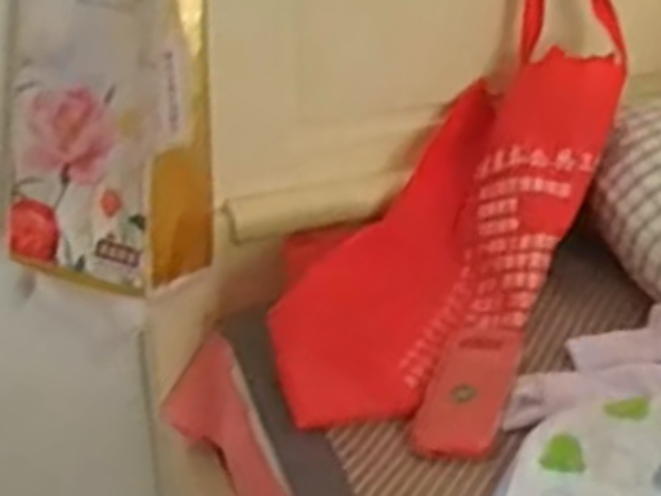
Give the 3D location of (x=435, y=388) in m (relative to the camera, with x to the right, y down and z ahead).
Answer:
(0.076, 0.101, 0.835)

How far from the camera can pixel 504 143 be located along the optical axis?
0.96m

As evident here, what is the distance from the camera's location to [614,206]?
915 millimetres

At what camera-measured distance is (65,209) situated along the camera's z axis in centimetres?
87.4

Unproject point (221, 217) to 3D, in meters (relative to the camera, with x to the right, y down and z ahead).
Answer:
(-0.086, -0.025, 0.951)

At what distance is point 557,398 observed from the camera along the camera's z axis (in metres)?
0.81

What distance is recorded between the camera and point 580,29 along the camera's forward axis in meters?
1.02

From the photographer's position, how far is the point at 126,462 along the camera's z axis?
3.528ft

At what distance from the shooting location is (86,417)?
40.33 inches

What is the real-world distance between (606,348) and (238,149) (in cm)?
32.6

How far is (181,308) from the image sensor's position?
36.65 inches

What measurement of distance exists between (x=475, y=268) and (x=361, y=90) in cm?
18.1

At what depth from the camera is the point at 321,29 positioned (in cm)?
93.6

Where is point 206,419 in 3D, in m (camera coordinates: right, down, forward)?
(-0.097, 0.135, 0.947)

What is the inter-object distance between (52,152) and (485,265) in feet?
1.11

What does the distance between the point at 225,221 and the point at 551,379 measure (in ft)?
0.99
